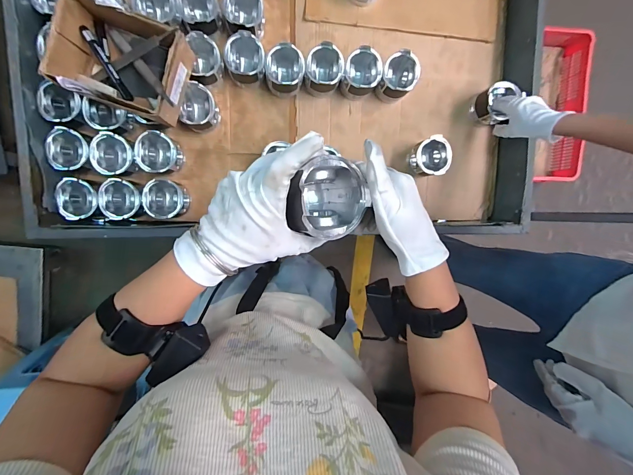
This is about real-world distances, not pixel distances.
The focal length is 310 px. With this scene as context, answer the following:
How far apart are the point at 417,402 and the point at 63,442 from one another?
363mm

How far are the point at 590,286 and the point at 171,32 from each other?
885mm

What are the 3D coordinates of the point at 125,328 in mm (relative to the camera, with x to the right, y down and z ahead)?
(-176, 84, 286)

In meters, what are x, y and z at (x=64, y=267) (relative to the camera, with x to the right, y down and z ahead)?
(-0.963, 0.116, 1.182)

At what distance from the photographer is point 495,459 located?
0.828 feet

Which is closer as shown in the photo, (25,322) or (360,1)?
(360,1)

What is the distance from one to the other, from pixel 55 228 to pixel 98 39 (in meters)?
0.365

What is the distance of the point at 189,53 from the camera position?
23.47 inches

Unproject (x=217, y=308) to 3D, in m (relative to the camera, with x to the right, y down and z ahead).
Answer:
(-0.146, 0.105, 0.458)

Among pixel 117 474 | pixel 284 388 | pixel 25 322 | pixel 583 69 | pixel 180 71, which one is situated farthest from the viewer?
pixel 583 69

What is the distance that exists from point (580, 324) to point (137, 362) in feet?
2.127

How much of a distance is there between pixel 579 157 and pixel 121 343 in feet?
6.138

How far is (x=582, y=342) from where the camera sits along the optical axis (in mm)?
496

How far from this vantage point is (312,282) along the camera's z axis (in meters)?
0.591

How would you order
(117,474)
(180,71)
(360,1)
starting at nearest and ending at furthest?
(117,474), (180,71), (360,1)

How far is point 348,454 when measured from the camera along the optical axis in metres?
0.222

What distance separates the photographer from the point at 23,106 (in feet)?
1.932

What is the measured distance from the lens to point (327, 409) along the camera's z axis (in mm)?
253

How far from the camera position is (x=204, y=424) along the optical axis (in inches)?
9.10

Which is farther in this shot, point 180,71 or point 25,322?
point 25,322

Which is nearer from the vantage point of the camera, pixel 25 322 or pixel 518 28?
pixel 518 28

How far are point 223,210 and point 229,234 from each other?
0.025 metres

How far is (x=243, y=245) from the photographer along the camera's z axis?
0.942 feet
